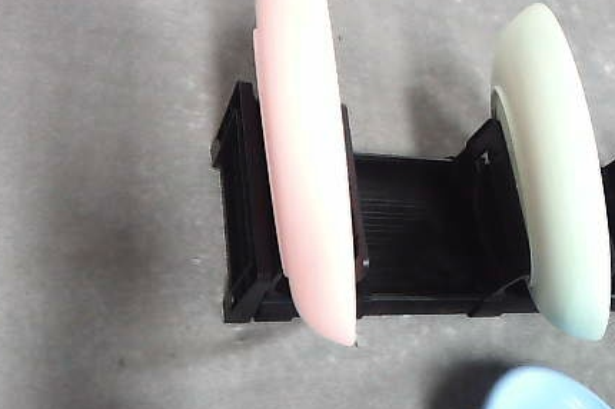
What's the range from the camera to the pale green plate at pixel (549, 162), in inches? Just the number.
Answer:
12.3
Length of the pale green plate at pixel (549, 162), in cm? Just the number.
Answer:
17.5
